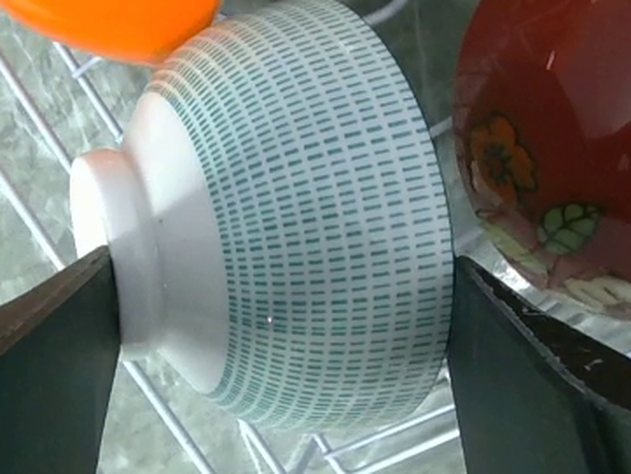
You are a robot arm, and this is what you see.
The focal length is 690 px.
Is the surface at 205,254 nearer to the point the photo was taken from than the surface at 547,240?
Answer:
Yes.
What distance separates the surface at 310,296 from the camera?
Answer:
About 0.134 m.
Which one is closer to the lens, the surface at 616,317 or the surface at 420,371, in this image?
Answer:
The surface at 420,371.
What distance separates the surface at 547,240 from the surface at 616,317?
Answer:
About 0.032 m.
Along the viewing direction, how far away is the surface at 408,146?
Answer:
About 0.133 m.
Determine whether the surface at 570,104 is positioned at a distance of less than 0.31 m from the camera.
Answer:
Yes.
